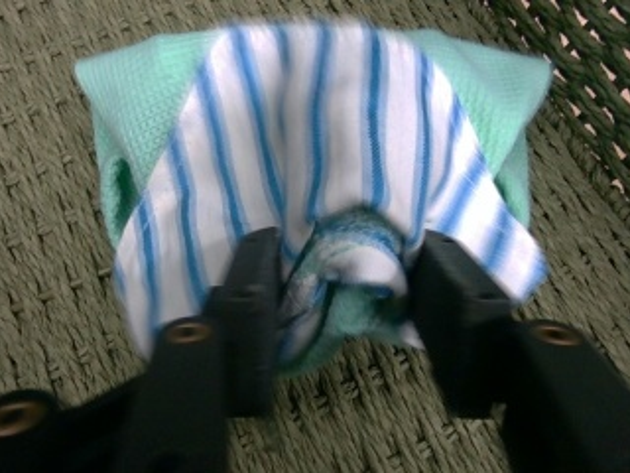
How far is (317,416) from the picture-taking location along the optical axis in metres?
0.148

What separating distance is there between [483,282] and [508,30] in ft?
0.505

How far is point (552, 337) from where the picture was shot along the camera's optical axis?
0.068 m

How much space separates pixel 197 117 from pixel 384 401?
0.113 meters

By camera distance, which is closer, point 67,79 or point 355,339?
point 355,339

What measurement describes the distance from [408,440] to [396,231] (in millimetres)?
93

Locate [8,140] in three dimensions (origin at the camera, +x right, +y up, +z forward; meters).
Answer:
(-0.123, 0.038, 0.167)

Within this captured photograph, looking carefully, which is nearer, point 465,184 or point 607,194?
point 465,184

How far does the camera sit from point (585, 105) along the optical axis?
0.537ft

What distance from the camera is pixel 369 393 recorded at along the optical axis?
5.93 inches

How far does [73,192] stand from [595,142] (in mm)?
204

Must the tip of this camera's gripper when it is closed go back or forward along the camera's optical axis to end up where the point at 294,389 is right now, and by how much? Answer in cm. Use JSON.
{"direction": "forward", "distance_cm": 3.6}

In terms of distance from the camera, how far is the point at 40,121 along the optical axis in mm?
170

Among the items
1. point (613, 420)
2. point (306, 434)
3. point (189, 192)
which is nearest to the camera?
point (613, 420)

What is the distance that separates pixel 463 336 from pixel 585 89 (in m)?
0.136

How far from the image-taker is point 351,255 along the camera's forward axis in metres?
0.086

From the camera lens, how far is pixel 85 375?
14.7 centimetres

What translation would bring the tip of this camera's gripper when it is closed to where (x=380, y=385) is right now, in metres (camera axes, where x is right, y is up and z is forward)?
(0.016, -0.045, 0.038)

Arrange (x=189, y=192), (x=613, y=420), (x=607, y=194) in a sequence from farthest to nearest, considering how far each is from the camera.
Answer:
(x=607, y=194), (x=189, y=192), (x=613, y=420)

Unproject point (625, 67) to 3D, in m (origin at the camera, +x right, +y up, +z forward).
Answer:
(0.103, 0.056, 0.142)

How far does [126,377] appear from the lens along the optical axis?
14.7cm

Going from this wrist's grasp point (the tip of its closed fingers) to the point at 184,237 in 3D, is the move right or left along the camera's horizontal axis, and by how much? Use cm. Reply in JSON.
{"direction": "left", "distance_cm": 3.8}

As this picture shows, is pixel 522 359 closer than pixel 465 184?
Yes

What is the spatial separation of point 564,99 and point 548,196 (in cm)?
4.0

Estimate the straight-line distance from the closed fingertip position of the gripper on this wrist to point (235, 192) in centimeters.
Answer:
3.5

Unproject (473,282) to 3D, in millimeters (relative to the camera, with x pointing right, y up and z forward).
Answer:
(29, -8, 78)

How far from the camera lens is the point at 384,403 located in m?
0.150
